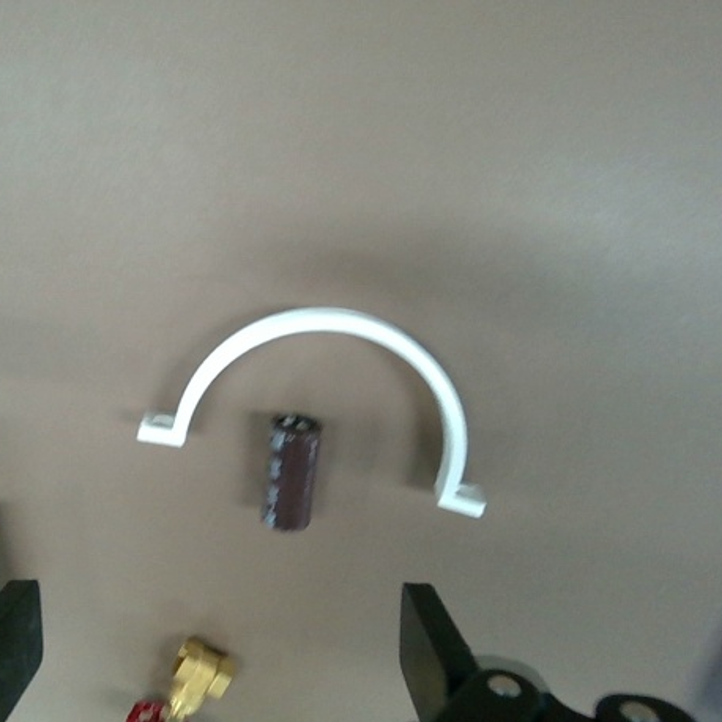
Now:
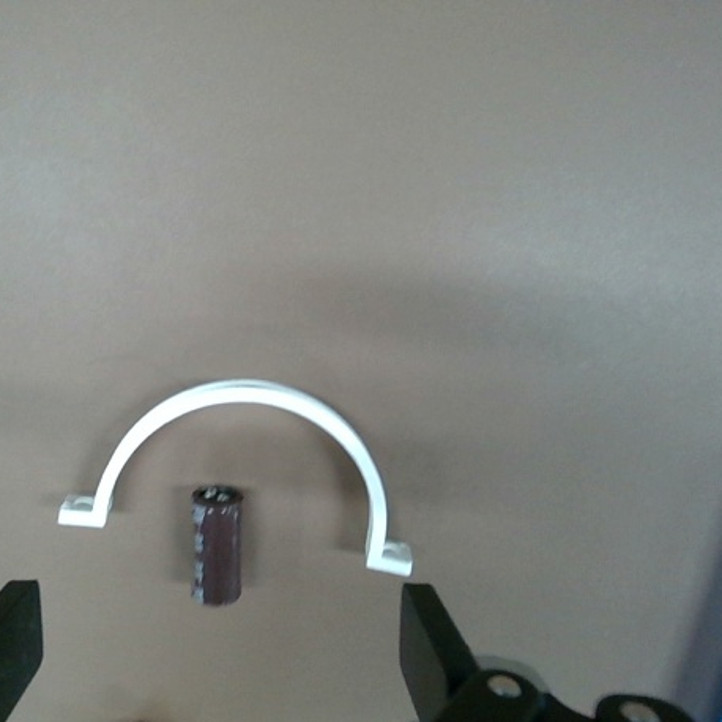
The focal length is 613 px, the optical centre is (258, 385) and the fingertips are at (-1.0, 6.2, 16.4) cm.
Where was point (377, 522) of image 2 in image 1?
[454, 462]
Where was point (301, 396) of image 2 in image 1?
[389, 328]
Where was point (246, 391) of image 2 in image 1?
[334, 320]
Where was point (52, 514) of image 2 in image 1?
[131, 430]
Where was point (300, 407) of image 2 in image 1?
[387, 339]
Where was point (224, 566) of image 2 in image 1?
[297, 494]
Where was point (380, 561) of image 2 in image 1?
[452, 501]
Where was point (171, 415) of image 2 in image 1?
[257, 340]
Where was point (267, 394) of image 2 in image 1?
[355, 324]
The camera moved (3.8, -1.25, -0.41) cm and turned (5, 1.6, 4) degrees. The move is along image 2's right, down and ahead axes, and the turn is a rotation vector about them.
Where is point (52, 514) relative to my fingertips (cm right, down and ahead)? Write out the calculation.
Match in image 1: (131, 430)
Lens distortion: small
With the camera's turn undone = (131, 430) rotated by (-5, -1.6, -4) degrees = (117, 494)
Parallax in x = 117 - 52 = 65 px
Pixels from centre = 117 - 258 = -141 px
Depth = (focal length × move right - pixels from centre × move ahead) / parallax = (613 × 3.8 - (-141) × (-0.41)) / 65 = (2329.4 - 57.81) / 65 = 2271.59 / 65 = 34.9 cm
Right of the camera = (x - centre x) × depth / focal length = (52 - 258) × 34.9 / 613 = -11.7 cm
Down from the camera = (y - centre y) × depth / focal length = (514 - 385) × 34.9 / 613 = 7.3 cm
Offset = (right, down, depth) - fingertips = (-11.7, 7.3, 34.9) - (-1.0, 6.2, 16.4) = (-10.7, 1.1, 18.5) cm
Between the fingers? no
